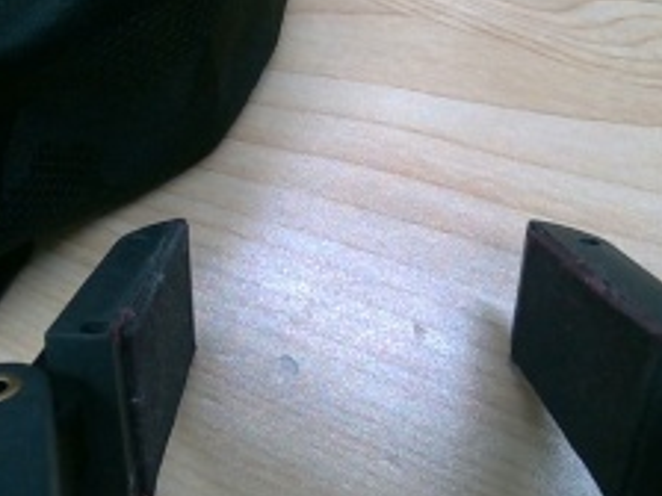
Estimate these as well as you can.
### Depth estimate for pixel <305, 423>, please. (Unit: mm) Just the number.
109

### Determine whether pixel <39, 72> or pixel <400, 302> is closer to the camera.
pixel <39, 72>

### Along the viewing direction, how far away is pixel <220, 403>? (Unit: mm) Just the number.
110

